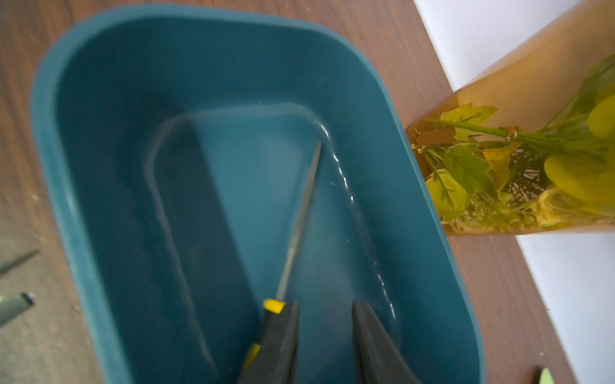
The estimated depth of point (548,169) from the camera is 14.8cm.
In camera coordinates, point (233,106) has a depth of 15.0cm.
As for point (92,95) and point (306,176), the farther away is point (306,176).
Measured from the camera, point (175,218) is 13.1cm away.
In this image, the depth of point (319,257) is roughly 16.8cm.
